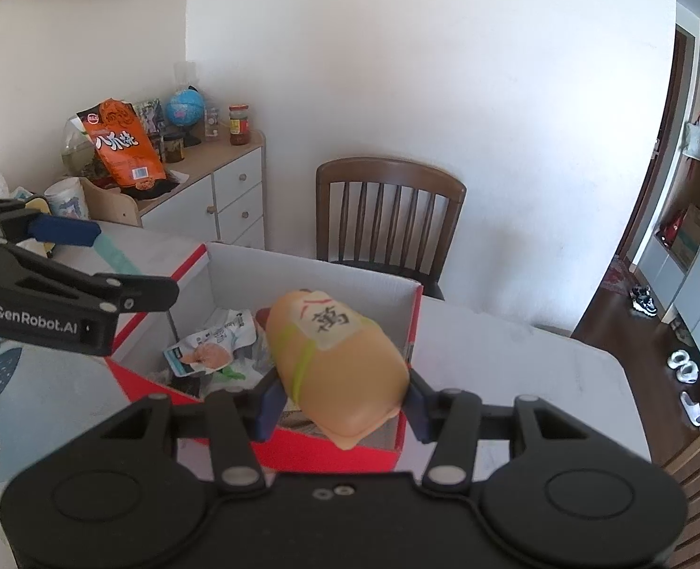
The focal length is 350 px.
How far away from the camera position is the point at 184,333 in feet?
1.32

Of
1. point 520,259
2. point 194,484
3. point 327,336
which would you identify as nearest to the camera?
point 194,484

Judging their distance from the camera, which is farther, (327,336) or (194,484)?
(327,336)

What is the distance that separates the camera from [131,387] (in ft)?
0.90

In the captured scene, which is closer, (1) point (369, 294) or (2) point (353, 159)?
(1) point (369, 294)

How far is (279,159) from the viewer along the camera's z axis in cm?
114.3

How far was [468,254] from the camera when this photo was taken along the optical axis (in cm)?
115.5

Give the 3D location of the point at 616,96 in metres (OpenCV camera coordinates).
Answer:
(0.783, -0.558, 0.693)

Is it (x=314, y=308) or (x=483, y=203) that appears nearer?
(x=314, y=308)

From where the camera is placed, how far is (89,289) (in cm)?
11.2

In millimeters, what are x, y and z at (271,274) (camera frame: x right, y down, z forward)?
(-96, -13, 423)

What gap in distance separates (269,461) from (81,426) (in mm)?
241

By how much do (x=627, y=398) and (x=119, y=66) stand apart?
1418 mm

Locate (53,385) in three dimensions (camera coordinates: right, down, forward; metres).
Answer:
(-0.394, 0.132, 0.327)

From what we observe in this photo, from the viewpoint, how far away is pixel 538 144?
875 millimetres

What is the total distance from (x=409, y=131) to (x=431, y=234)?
13.11 inches

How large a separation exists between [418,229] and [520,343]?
27.06 inches

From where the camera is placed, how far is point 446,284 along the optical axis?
1.25 m

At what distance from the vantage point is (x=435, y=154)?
3.266 ft

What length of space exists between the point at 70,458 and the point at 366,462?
23.2 cm

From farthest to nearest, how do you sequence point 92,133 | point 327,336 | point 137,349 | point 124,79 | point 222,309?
point 124,79, point 92,133, point 222,309, point 137,349, point 327,336

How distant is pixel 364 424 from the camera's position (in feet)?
0.36

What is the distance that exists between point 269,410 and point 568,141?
1.10 metres
